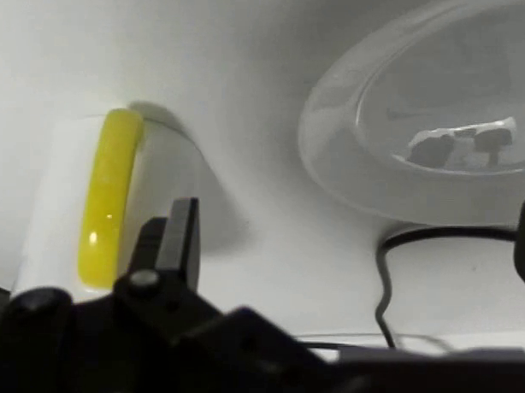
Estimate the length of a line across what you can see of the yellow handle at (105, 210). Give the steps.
True size ~ 7.4 cm
Opposite edges: (92, 286), (124, 109)
Size in pixels = sqrt((124 - 92)**2 + (286 - 109)**2) = 180 px
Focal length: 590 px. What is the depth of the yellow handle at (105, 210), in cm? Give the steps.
Depth = focal length * true size / size in pixels = 590 * 7.4 / 180 = 24.3 cm
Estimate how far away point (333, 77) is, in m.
0.225
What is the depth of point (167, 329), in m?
0.101
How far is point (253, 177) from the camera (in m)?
0.328
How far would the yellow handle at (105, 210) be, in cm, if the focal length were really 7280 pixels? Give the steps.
Depth = focal length * true size / size in pixels = 7280 * 7.4 / 180 = 299.3 cm
